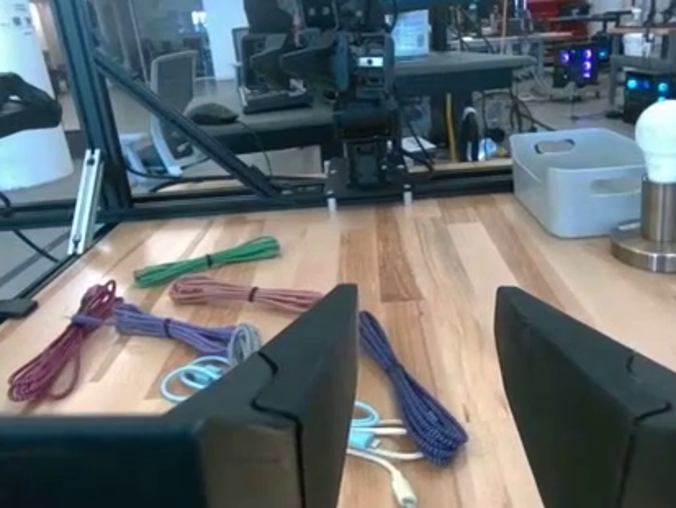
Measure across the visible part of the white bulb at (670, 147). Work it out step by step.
True span ≈ 7.7 cm
Opposite edges: (670, 100), (670, 182)
Apparent span = 182 - 100 = 82 px
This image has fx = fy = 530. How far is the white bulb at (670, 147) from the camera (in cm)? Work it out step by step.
Depth = focal length * true span / apparent span = 530 * 7.7 / 82 = 49.8 cm
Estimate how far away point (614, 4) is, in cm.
478.9
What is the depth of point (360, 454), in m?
0.318
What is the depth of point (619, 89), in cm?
498.6
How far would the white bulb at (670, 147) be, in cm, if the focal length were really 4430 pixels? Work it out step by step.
Depth = focal length * true span / apparent span = 4430 * 7.7 / 82 = 416.0 cm
